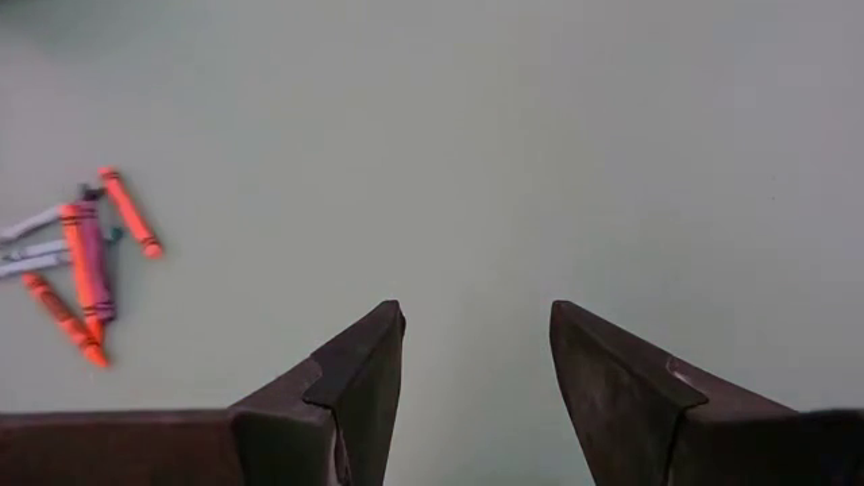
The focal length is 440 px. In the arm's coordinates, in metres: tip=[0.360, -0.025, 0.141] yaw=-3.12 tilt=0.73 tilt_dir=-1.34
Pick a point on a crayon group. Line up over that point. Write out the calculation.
Crayon group: pixel (76, 250)
Where the gripper would land: (501, 368)
Gap right in the image ≈ -0.258 m
Gap up in the image ≈ 0.074 m
Image right, in the arm's axes = (cos(yaw), sin(yaw)) = (cos(-3.12), sin(-3.12)) = (-1.000, -0.022)
Image up, in the arm's axes = (-sin(yaw), cos(yaw)) = (0.022, -1.000)
Move = gap right · image right + gap up · image up = -0.258 · (-1.000, -0.022) + 0.074 · (0.022, -1.000) = (0.260, -0.068) m
Goal = tip + move = (0.360, -0.025) + (0.260, -0.068) = (0.620, -0.093) m
Length of the move = √(0.260² + (-0.068)²) = 0.269 m
Lined up already (within 0.02 m)? 0.269 ≥ 0.02, so no
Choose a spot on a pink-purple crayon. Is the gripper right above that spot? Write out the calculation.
Pink-purple crayon: pixel (88, 204)
Where the gripper would land: (501, 368)
Gap right in the image ≈ -0.260 m
Gap up in the image ≈ 0.106 m
Image right, in the arm's axes = (cos(yaw), sin(yaw)) = (cos(-3.12), sin(-3.12)) = (-1.000, -0.022)
Image up, in the arm's axes = (-sin(yaw), cos(yaw)) = (0.022, -1.000)
Move = gap right · image right + gap up · image up = -0.260 · (-1.000, -0.022) + 0.106 · (0.022, -1.000) = (0.262, -0.100) m
Goal = tip + move = (0.360, -0.025) + (0.262, -0.100) = (0.622, -0.125) m
Length of the move = √(0.262² + (-0.100)²) = 0.280 m
Lined up (within 0.02 m)? 0.280 ≥ 0.02, so no
